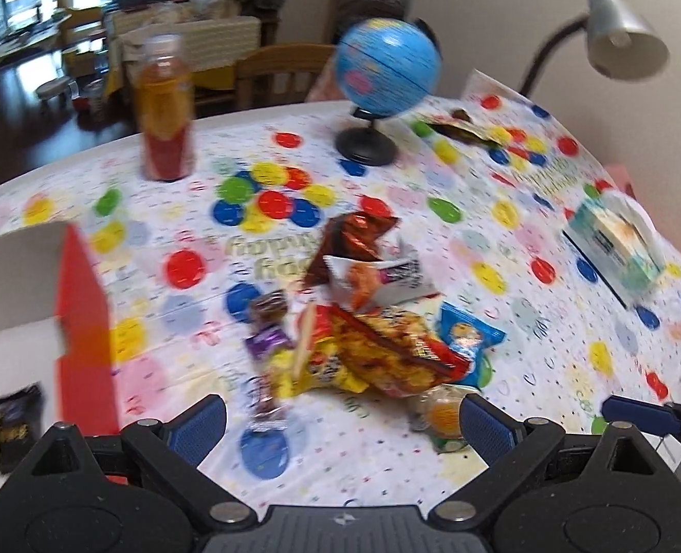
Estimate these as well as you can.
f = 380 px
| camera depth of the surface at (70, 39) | 270 centimeters |
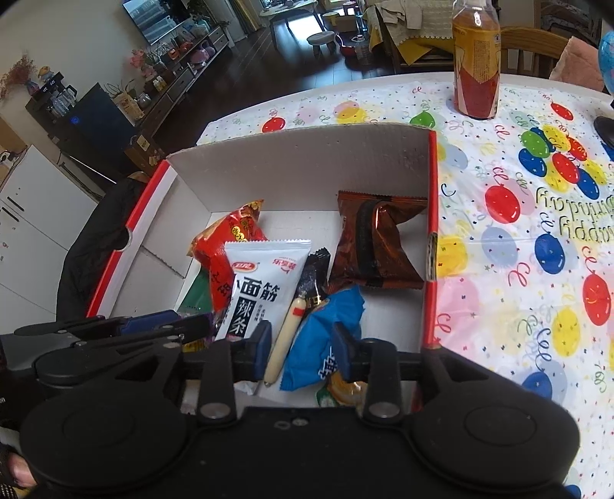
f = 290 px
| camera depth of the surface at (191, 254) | 28 centimeters |
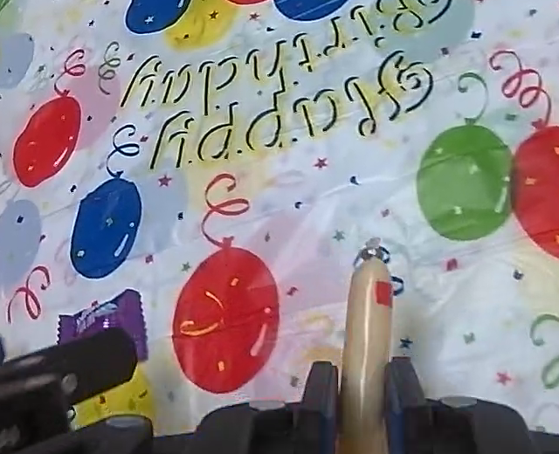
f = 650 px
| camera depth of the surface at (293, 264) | 23 centimeters |
